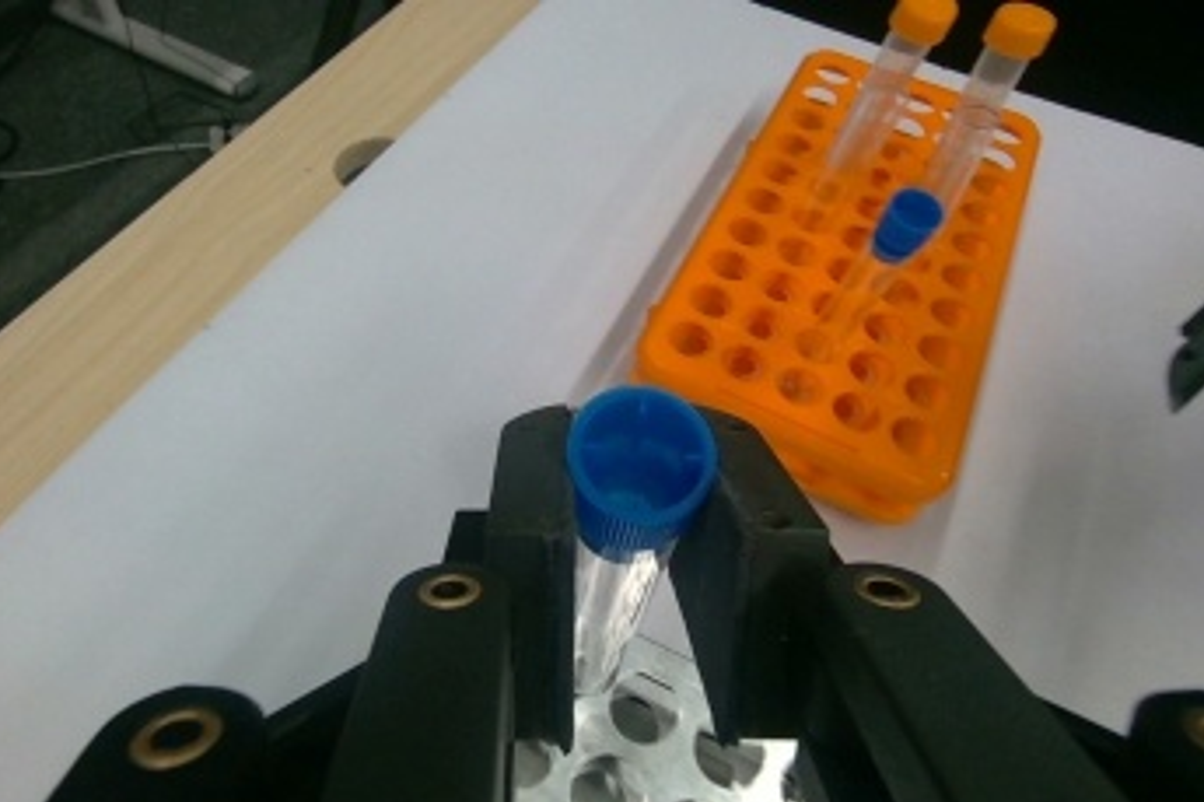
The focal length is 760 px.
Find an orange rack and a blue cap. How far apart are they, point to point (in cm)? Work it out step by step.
Orange rack: pixel (859, 415), depth ≈ 28.8 cm
Blue cap: pixel (642, 450), depth ≈ 9.3 cm
Difference across the image ≈ 10.5 cm
Depth difference = 28.8 − 9.3 = 19.5 cm
Straight-line distance = √(difference across the image² + depth difference²) = √(10.5² + 19.5²) = 22.1 cm
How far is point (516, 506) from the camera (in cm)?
8.1
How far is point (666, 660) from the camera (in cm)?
20.5
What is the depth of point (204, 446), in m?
0.313
